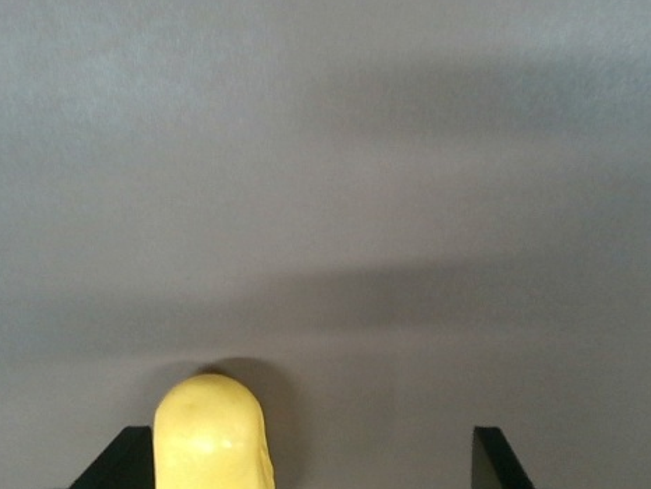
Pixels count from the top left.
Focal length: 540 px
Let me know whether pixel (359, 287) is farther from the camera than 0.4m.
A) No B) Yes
A)
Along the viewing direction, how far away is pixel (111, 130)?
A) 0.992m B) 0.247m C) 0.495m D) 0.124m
B)
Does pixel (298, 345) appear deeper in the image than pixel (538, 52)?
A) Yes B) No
A)
